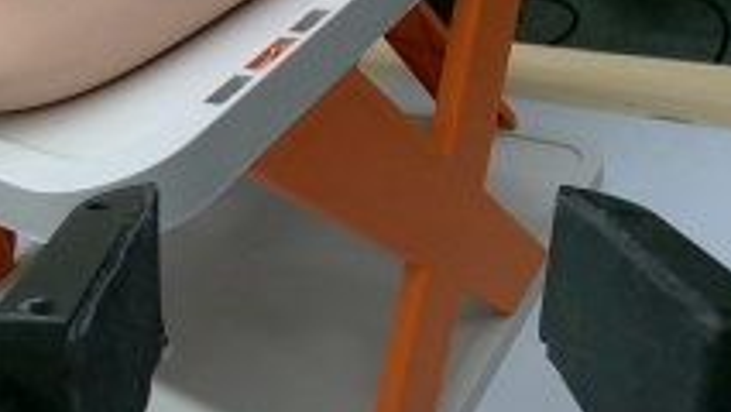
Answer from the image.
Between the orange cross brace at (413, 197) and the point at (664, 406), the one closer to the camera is the point at (664, 406).
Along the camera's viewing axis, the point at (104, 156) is 12.1cm out.
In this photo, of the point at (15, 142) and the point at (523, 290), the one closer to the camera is the point at (15, 142).
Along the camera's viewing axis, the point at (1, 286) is 35.6cm out.
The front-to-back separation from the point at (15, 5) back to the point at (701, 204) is 21.4cm.
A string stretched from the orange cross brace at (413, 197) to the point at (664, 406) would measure 12.1cm.
